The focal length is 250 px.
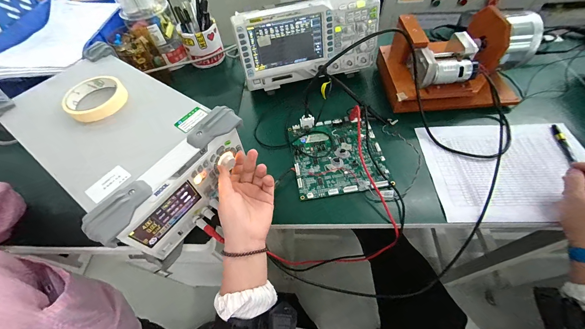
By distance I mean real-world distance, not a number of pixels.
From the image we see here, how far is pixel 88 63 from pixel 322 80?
0.48 metres

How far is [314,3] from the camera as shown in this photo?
0.51 metres

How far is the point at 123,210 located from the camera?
297mm

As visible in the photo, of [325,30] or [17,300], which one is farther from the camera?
[325,30]

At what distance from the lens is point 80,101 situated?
42.4cm

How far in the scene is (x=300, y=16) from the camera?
520mm

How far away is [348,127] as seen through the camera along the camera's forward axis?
55.6 cm

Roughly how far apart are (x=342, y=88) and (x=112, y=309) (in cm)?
65.7

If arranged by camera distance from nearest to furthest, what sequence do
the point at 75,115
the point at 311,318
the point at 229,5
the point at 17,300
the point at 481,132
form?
1. the point at 17,300
2. the point at 75,115
3. the point at 481,132
4. the point at 311,318
5. the point at 229,5

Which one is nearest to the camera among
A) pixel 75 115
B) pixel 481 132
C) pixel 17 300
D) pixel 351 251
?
pixel 17 300

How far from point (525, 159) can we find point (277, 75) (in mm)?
523

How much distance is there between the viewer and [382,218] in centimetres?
43.3

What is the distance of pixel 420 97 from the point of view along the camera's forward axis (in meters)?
0.52

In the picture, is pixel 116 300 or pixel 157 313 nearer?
pixel 116 300

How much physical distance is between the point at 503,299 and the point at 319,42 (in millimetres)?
1155

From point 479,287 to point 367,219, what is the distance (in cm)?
92.2

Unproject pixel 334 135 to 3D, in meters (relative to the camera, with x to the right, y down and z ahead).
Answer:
(0.092, -0.063, 0.544)

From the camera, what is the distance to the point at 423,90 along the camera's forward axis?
511 millimetres

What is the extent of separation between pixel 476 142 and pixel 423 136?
0.10 metres

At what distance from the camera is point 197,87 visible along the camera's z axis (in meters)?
0.65

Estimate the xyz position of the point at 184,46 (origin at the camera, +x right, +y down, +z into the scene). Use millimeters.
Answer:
(-302, -329, 692)

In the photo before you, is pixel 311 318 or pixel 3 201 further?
pixel 311 318

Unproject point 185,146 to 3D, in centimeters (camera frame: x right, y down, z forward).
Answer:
(-15.4, -2.6, 35.6)
